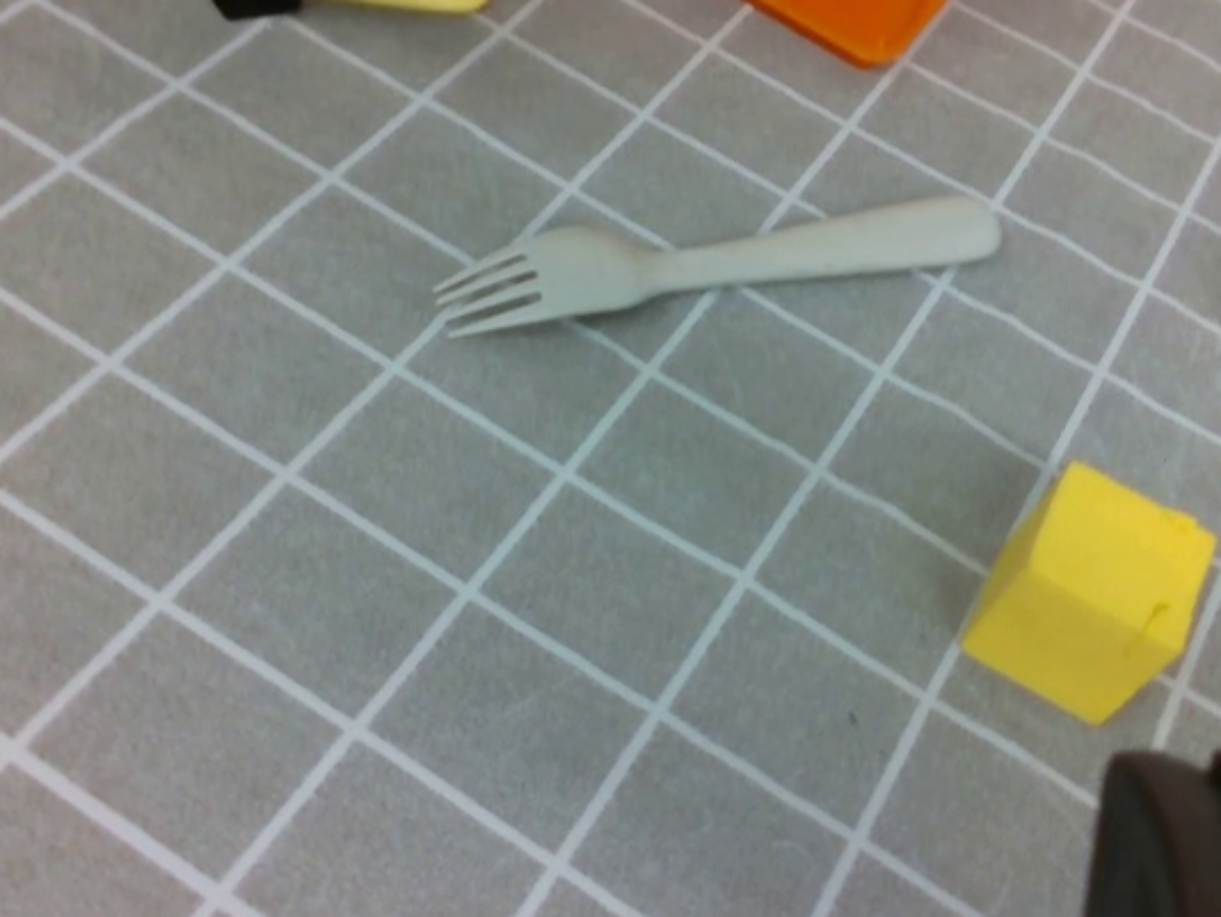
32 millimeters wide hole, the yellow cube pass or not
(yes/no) No
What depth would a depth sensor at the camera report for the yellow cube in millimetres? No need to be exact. Roughly 284 millimeters
